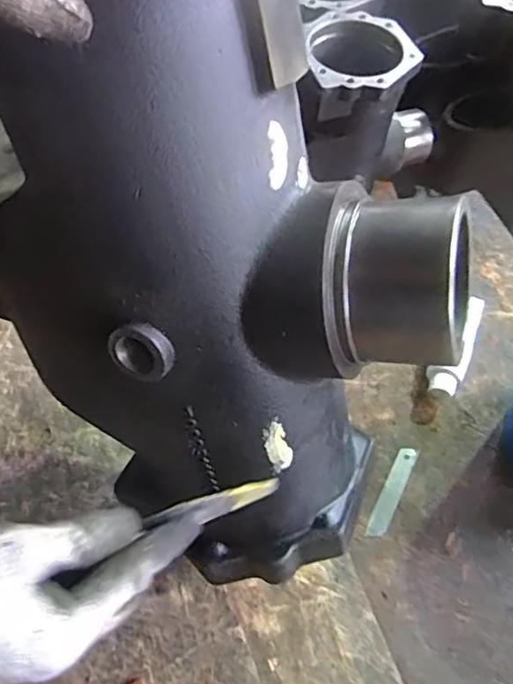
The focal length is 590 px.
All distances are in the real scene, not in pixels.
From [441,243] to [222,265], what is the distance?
4.65 inches

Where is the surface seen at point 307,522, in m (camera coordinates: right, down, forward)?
(0.038, 0.133, 0.434)

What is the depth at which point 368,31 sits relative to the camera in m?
0.922

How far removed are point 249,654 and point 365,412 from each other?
0.255 metres

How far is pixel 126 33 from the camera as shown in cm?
25.4

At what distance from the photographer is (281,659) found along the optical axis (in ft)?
1.656

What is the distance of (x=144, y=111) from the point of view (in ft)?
0.895

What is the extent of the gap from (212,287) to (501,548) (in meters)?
0.415

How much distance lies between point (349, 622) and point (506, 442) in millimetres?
241

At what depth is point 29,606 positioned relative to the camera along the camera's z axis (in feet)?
0.923

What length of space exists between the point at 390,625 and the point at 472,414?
22.9 cm

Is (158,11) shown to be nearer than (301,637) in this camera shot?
Yes

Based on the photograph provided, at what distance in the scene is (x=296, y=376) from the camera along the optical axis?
365 millimetres

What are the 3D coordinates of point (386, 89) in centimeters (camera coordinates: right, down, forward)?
(18.9, -36.8, 84.8)

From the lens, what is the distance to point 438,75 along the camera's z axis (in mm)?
1027

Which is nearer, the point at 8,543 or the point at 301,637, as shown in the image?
the point at 8,543

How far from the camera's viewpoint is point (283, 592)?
0.532 meters

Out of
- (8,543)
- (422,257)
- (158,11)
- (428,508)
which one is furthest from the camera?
(428,508)

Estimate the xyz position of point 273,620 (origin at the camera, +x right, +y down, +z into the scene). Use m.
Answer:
(0.015, 0.245, 0.518)

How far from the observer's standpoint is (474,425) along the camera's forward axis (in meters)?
0.617

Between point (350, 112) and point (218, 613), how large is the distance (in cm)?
70.2

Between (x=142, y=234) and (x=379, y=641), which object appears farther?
(x=379, y=641)

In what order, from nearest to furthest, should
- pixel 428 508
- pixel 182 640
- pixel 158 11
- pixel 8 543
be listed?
pixel 158 11
pixel 8 543
pixel 182 640
pixel 428 508
